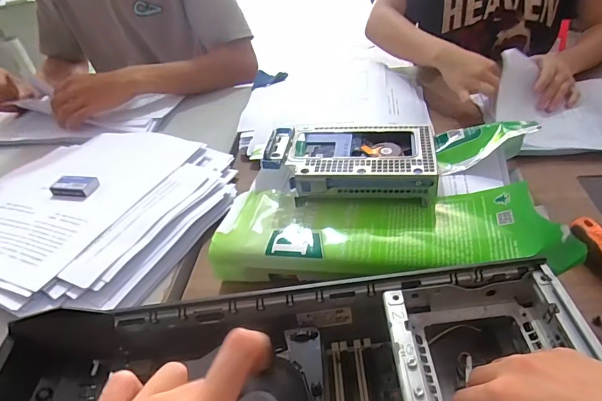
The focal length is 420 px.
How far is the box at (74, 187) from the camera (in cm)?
54.8
